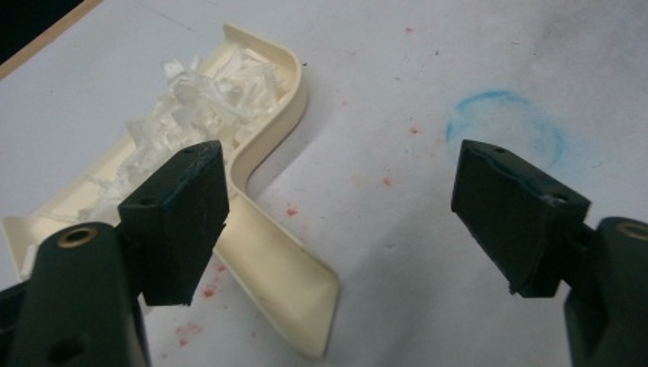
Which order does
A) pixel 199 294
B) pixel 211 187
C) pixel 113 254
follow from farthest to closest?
pixel 199 294
pixel 211 187
pixel 113 254

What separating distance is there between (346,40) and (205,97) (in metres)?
0.09

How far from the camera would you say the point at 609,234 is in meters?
0.07

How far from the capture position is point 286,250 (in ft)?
0.48

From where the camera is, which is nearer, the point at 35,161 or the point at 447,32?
the point at 447,32

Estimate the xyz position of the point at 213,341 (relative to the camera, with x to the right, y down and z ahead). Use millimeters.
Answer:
(-46, 65, 136)

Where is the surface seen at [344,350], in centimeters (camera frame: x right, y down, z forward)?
(0.7, 6.1, 12.1)

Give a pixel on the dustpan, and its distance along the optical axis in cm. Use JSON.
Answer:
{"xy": [265, 155], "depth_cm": 17.1}

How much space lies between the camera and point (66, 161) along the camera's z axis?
0.22 metres

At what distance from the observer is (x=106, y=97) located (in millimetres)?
247

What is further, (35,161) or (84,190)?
(35,161)

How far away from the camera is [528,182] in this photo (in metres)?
0.07

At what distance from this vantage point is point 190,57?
24.0 centimetres

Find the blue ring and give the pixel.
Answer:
(505, 121)

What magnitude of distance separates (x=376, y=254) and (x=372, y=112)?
2.91 inches

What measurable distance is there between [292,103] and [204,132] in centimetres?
4.5

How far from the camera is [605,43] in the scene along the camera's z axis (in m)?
0.15

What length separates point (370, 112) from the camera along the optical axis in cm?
17.0

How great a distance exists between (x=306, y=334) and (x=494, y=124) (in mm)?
120
